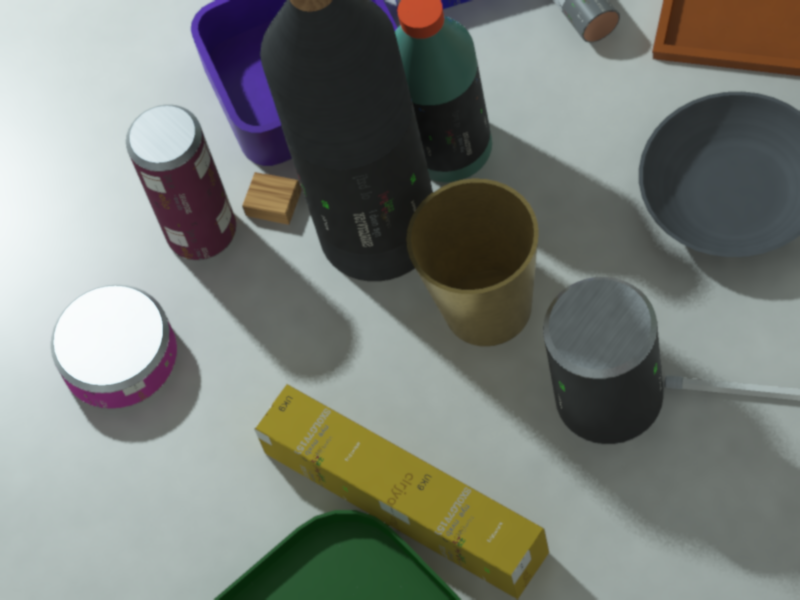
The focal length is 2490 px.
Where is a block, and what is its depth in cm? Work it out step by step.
Location: (271, 198)
Opposite edges: (246, 193), (296, 203)
Apparent size = sqrt((296 - 246)**2 + (203 - 193)**2) = 51 px
Real size ~ 3.7 cm
Depth = focal length * real size / apparent size = 2490 * 3.7 / 51 = 180.6 cm
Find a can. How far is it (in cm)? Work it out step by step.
Location: (604, 360)
Opposite edges: (550, 369), (659, 351)
Apparent size = sqrt((659 - 550)**2 + (369 - 351)**2) = 110 px
Real size ~ 7.2 cm
Depth = focal length * real size / apparent size = 2490 * 7.2 / 110 = 163.0 cm
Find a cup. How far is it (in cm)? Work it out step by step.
Location: (475, 255)
Opposite edges: (409, 255), (534, 267)
Apparent size = sqrt((534 - 409)**2 + (267 - 255)**2) = 126 px
Real size ~ 8.4 cm
Depth = focal length * real size / apparent size = 2490 * 8.4 / 126 = 166.0 cm
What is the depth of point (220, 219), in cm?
177.2
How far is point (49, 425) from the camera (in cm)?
175.7
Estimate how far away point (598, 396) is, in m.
1.623
